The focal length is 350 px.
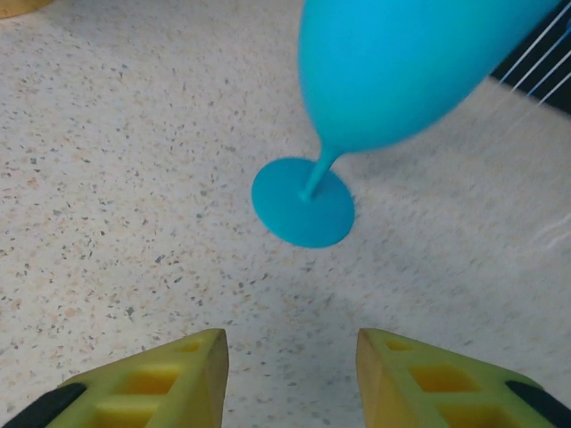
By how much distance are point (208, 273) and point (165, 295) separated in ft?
0.085

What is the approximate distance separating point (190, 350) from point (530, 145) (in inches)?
16.36

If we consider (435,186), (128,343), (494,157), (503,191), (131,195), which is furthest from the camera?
(494,157)

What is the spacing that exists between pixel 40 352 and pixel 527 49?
51.0 centimetres

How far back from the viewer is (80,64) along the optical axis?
0.841 feet

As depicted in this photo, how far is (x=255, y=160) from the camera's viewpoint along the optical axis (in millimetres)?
253

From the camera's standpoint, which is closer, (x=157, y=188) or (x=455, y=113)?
(x=157, y=188)

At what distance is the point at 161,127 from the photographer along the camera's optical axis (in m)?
0.246

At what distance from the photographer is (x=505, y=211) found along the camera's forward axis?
0.978 ft

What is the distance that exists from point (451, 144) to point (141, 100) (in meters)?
0.272

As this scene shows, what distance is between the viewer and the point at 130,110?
24.6 centimetres

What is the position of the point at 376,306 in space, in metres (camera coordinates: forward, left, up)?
(0.217, -0.056, -0.055)

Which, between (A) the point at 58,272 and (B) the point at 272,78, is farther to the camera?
(B) the point at 272,78

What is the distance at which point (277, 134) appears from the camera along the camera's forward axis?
27.3cm

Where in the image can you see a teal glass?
(393,71)

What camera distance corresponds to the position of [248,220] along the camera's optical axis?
0.225m

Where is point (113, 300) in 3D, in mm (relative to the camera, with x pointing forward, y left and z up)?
(178, 89, -42)

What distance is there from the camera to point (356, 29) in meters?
0.111
